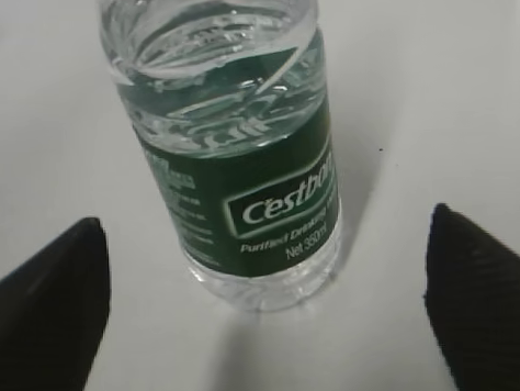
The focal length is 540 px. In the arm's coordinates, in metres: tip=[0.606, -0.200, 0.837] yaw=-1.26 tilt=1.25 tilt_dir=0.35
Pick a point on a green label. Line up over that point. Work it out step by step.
Green label: at (251, 214)
Where the gripper would land: (295, 376)
Gap right in the picture ≈ -0.007 m
Gap up in the picture ≈ 0.024 m
Picture right, in the arm's axes = (cos(yaw), sin(yaw)) = (cos(-1.26), sin(-1.26)) = (0.306, -0.952)
Picture up, in the arm's axes = (-sin(yaw), cos(yaw)) = (0.952, 0.306)
Move = gap right * picture right + gap up * picture up = -0.007 * (0.306, -0.952) + 0.024 * (0.952, 0.306) = (0.021, 0.014) m
Goal = tip + move = (0.606, -0.200) + (0.021, 0.014) = (0.627, -0.186) m
Length of the move = sqrt(0.021^2 + 0.014^2) = 0.025 m
Lined up before moving (within 0.02 m)? 0.025 >= 0.02, so no
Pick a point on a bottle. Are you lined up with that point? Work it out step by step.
Bottle: at (212, 41)
Where the gripper would land: (295, 376)
Gap right in the picture ≈ -0.010 m
Gap up in the picture ≈ 0.041 m
Picture right, in the arm's axes = (cos(yaw), sin(yaw)) = (cos(-1.26), sin(-1.26)) = (0.306, -0.952)
Picture up, in the arm's axes = (-sin(yaw), cos(yaw)) = (0.952, 0.306)
Move = gap right * picture right + gap up * picture up = -0.010 * (0.306, -0.952) + 0.041 * (0.952, 0.306) = (0.036, 0.022) m
Goal = tip + move = (0.606, -0.200) + (0.036, 0.022) = (0.642, -0.178) m
Length of the move = sqrt(0.036^2 + 0.022^2) = 0.042 m
Lined up (within 0.02 m)? 0.042 >= 0.02, so no
